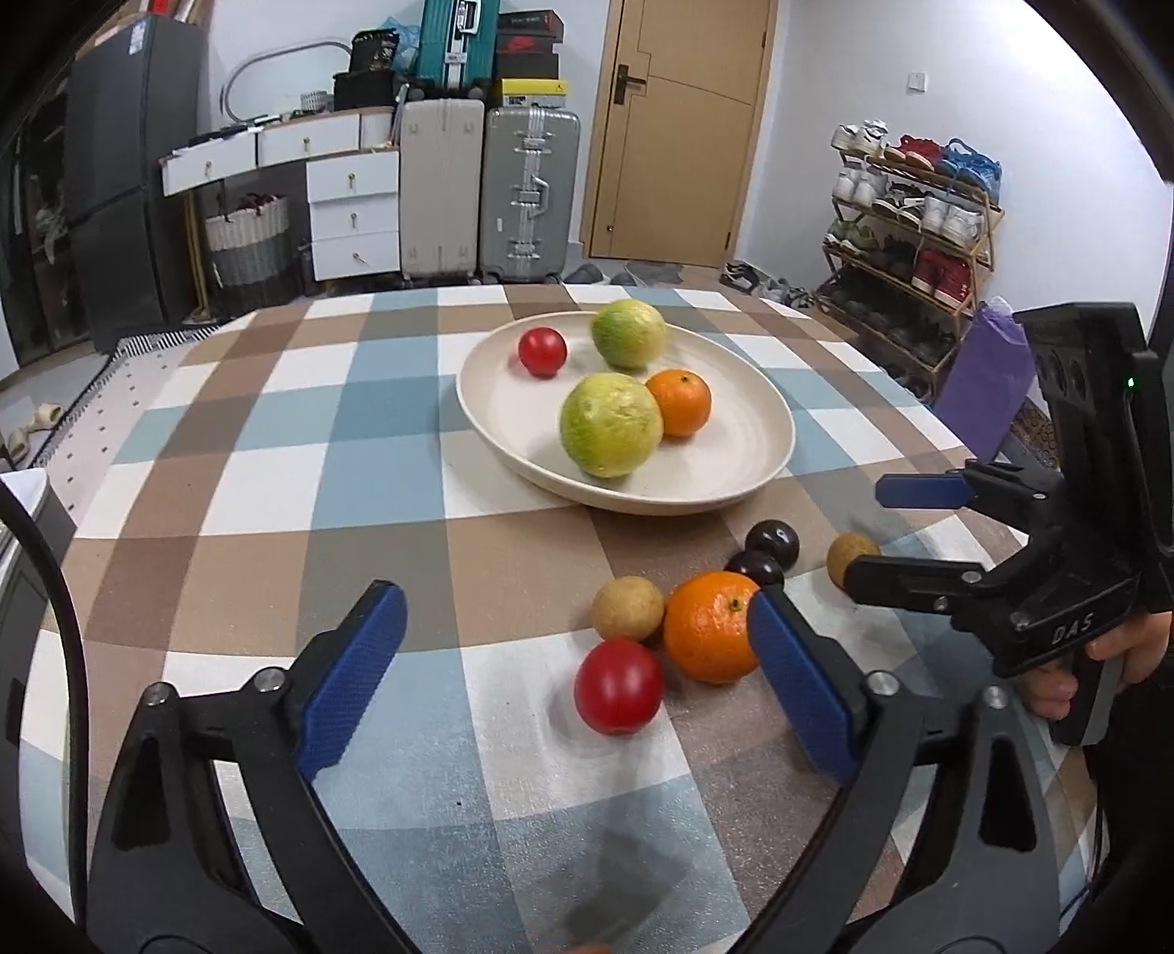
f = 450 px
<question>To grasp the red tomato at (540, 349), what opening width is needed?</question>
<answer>3.6 cm</answer>
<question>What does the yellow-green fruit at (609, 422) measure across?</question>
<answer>5.1 cm</answer>
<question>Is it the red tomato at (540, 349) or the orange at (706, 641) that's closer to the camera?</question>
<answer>the orange</answer>
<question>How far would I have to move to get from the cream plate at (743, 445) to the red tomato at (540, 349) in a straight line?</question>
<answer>15.8 cm</answer>
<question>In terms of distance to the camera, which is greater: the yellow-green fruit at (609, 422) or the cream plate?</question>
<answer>the cream plate</answer>
